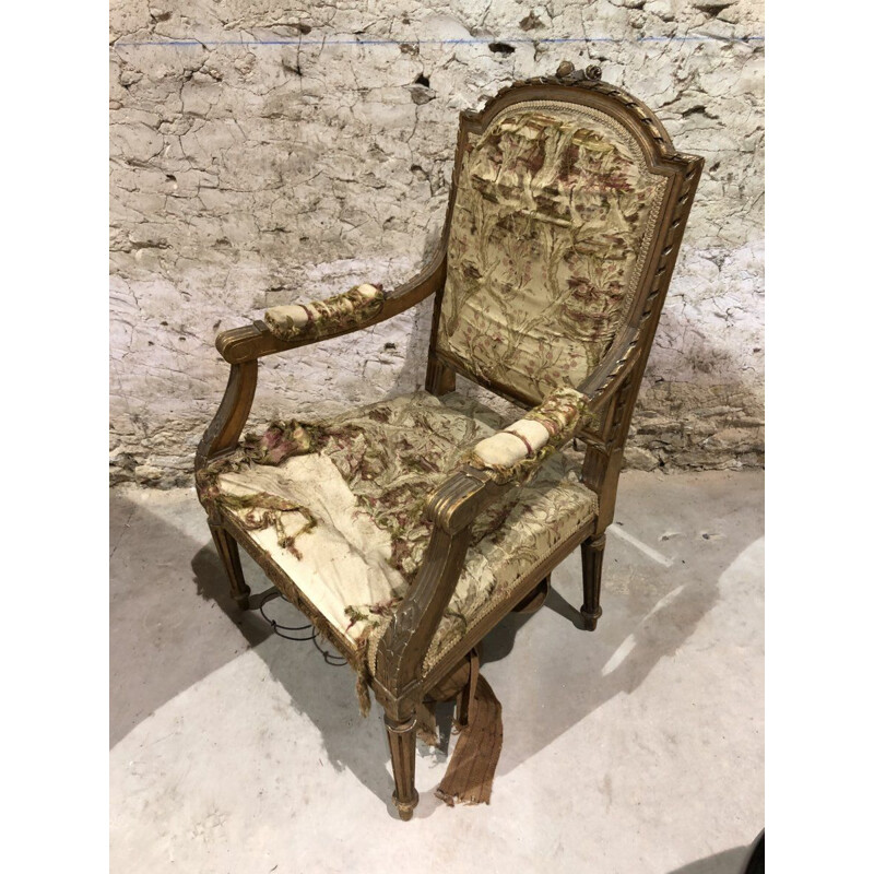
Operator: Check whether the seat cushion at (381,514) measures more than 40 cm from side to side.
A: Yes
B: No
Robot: A: Yes
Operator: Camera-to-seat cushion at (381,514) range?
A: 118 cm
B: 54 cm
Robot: A: 118 cm
